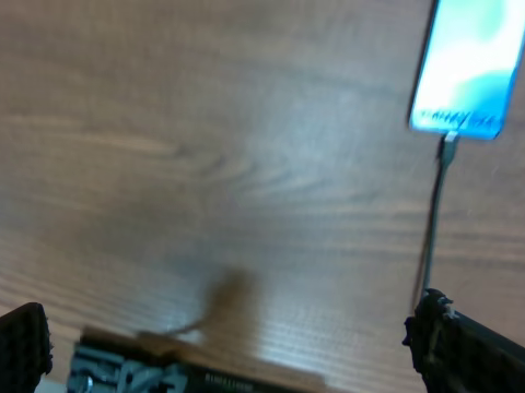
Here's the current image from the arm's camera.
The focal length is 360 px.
Aligning the TCP with the phone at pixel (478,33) requires a shift to the right.
To aim directly at the phone, the end effector must shift, in its own camera frame, up.
The phone lies ahead of the gripper tips, along the gripper axis, by 25.3 centimeters.
